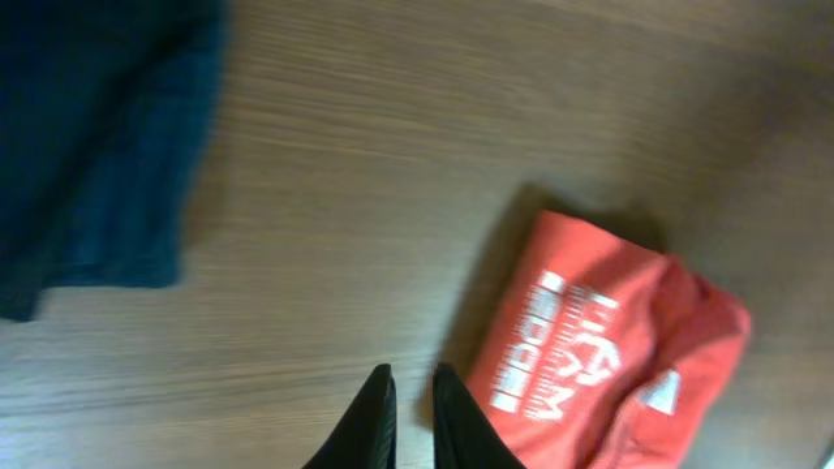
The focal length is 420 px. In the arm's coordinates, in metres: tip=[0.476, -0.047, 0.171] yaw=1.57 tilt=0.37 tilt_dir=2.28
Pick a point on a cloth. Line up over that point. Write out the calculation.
Cloth: at (609, 357)
Going straight down, the gripper lands at: (335, 228)
Offset right in the image ≈ 0.203 m
Offset up in the image ≈ -0.108 m
Image right, in the arm's axes = (cos(yaw), sin(yaw)) = (cos(1.57), sin(1.57)) = (0.001, 1.000)
Image up, in the arm's axes = (-sin(yaw), cos(yaw)) = (-1.000, 0.001)
Move = offset right * image right + offset up * image up = 0.203 * (0.001, 1.000) + (-0.108) * (-1.000, 0.001) = (0.108, 0.203) m
Target = tip + move = (0.476, -0.047) + (0.108, 0.203) = (0.584, 0.156) m
Distance to move = sqrt(0.108^2 + 0.203^2) = 0.230 m
Lined up before the move (within 0.02 m)? 0.230 >= 0.02, so no
